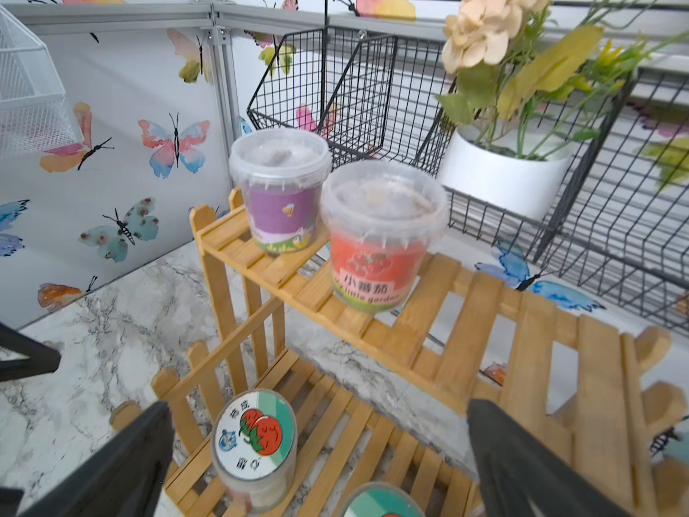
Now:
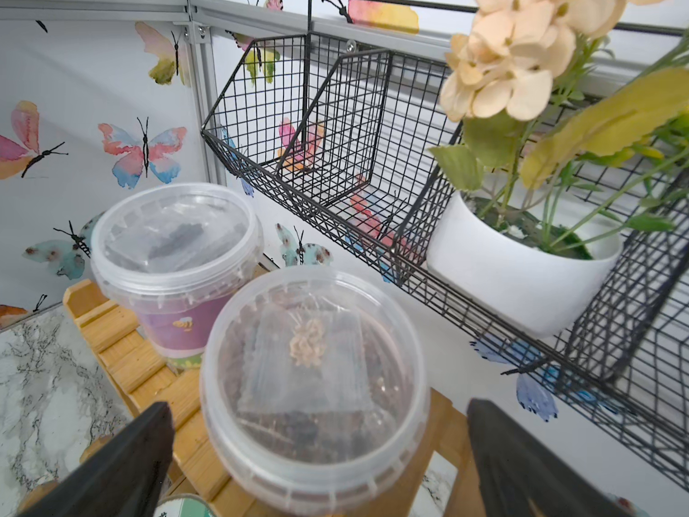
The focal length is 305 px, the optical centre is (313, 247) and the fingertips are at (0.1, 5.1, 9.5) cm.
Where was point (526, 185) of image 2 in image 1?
[503, 116]
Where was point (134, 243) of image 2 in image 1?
[252, 160]
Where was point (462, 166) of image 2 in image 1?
[458, 108]
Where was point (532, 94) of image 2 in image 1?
[498, 47]
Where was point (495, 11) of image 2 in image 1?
out of view
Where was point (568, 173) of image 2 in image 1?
[529, 109]
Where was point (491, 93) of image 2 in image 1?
[474, 50]
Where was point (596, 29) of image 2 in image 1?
[532, 5]
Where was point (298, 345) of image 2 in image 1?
[370, 199]
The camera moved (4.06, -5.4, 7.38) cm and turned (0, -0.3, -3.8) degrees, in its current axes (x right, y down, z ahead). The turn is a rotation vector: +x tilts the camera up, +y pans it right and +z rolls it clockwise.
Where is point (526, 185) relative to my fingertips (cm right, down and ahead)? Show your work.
In image 1: (503, 116)
Lens distortion: small, but non-square pixels can throw off triangulation
Depth ≈ 16.2 cm
Right of the camera ≈ 11.3 cm
Down from the camera ≈ -3.1 cm
Offset = (right, down, depth) − fingertips = (11.3, -3.1, 16.2) − (0.1, 5.1, 9.5) = (11.2, -8.2, 6.7) cm
Between the fingers? no
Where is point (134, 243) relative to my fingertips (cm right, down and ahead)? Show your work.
In image 1: (252, 160)
Lens distortion: small
Without the rotation = (252, 160) rotated by (0, 0.3, 3.8) degrees = (260, 156)
Parallax in x = 260 − 134 = 126 px
Pixels from centre = 260 − 313 = -53 px
Depth = (focal length × move right − pixels from centre × move ahead) ÷ parallax = (305 × 4.06 − (-53) × 7.38) ÷ 126 = (1238.3 − (-391.14)) ÷ 126 = 1629.44 ÷ 126 = 12.9 cm
Right of the camera = (x − centre x) × depth ÷ focal length = (134 − 313) × 12.9 ÷ 305 = -7.6 cm
Down from the camera = (y − centre y) × depth ÷ focal length = (243 − 247) × 12.9 ÷ 305 = -0.2 cm
Offset = (right, down, depth) − fingertips = (-7.6, -0.2, 12.9) − (0.1, 5.1, 9.5) = (-7.7, -5.3, 3.4) cm
Between the fingers? no
